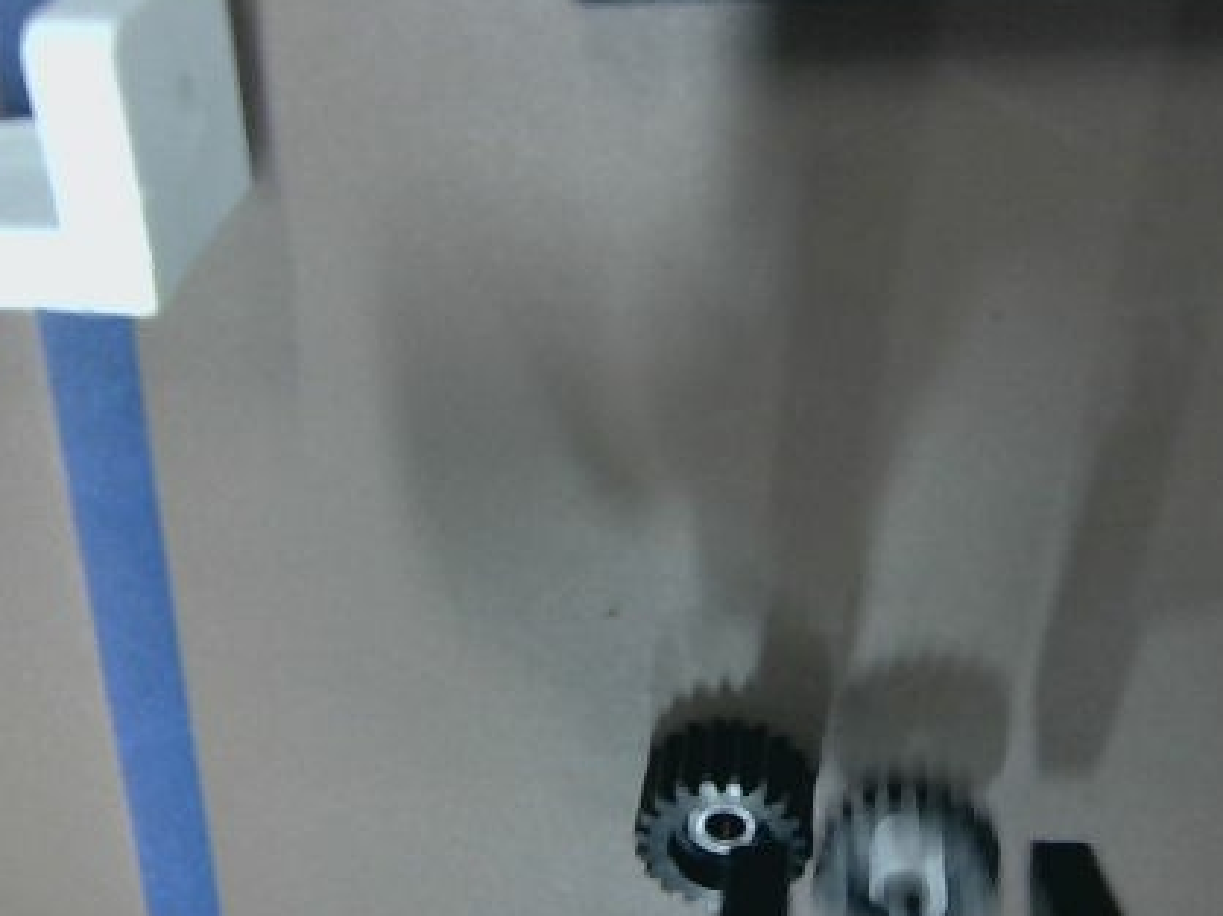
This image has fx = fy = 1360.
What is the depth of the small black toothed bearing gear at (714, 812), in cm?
16.6
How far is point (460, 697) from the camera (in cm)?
16.7
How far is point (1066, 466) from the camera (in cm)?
14.9
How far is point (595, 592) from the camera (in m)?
0.159
